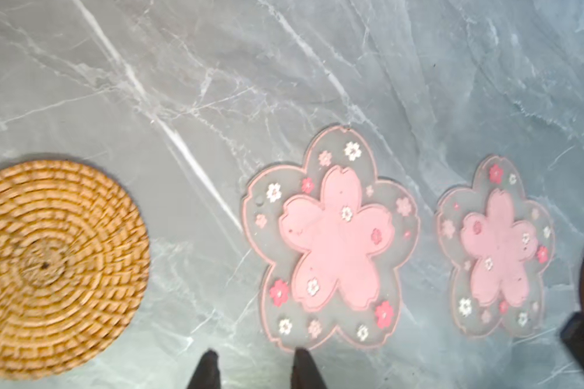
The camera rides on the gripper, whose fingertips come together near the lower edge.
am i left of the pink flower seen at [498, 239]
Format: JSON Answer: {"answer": true}
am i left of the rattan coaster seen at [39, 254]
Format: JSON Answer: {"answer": false}
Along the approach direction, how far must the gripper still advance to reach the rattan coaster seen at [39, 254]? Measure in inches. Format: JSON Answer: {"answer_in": 4.2}
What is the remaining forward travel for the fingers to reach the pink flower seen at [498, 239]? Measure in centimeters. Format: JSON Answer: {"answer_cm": 22.3}
